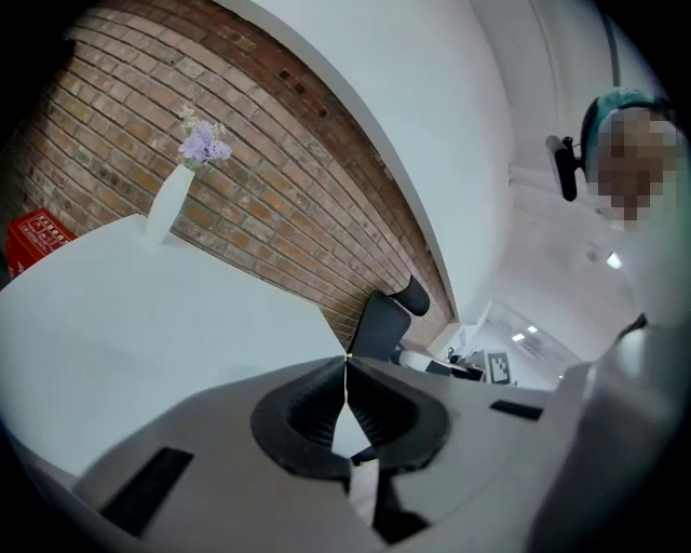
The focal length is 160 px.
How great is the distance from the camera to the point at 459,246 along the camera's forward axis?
1061 millimetres

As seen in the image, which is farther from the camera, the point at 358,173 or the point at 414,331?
the point at 414,331

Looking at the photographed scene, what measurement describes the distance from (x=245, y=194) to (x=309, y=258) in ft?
1.131

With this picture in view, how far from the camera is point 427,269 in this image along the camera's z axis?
1.224 m

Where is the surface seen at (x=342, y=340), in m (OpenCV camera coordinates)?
(-0.021, 0.453, 1.093)

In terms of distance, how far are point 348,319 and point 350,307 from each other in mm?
97

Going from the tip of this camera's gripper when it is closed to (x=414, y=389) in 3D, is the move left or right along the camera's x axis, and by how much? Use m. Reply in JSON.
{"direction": "right", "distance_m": 0.023}

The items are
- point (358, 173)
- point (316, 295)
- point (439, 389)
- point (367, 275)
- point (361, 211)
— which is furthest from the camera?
point (367, 275)

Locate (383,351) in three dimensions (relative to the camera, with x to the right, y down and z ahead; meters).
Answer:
(0.250, 0.498, 1.002)

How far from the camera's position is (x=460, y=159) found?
66.3cm

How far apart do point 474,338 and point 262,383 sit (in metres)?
7.517

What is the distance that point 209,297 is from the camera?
1.114 feet

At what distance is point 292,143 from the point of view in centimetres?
44.5

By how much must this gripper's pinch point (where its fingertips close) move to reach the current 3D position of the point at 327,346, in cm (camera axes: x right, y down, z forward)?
(-7.2, 19.3, 43.5)

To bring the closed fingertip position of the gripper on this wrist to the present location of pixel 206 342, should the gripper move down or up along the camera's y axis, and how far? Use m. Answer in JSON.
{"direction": "down", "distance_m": 0.075}

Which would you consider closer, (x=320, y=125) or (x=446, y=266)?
(x=320, y=125)

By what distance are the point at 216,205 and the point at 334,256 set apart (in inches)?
19.80

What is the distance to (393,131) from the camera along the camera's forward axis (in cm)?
44.3

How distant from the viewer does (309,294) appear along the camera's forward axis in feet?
2.511

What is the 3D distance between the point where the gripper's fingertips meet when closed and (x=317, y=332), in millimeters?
514

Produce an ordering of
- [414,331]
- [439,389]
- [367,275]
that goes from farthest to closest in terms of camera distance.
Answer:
1. [414,331]
2. [367,275]
3. [439,389]

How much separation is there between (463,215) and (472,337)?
6288 millimetres

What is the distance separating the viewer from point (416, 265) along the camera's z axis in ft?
3.664

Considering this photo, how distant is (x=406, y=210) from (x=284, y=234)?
64.8cm

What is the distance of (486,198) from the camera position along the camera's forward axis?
1015mm

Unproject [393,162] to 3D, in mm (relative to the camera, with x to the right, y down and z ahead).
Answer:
(187, -446, 552)
